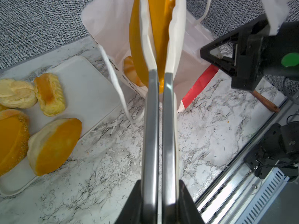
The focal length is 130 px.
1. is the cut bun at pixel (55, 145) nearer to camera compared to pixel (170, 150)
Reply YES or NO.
NO
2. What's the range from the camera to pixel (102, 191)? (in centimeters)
It's about 34.0cm away.
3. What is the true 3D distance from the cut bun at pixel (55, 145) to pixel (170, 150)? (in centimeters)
Estimated: 34.8cm.
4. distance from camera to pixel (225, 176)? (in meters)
Roughly 0.358m from the viewpoint.
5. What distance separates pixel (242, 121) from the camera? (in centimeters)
Close to 42.8cm.
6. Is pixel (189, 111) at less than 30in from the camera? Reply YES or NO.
YES
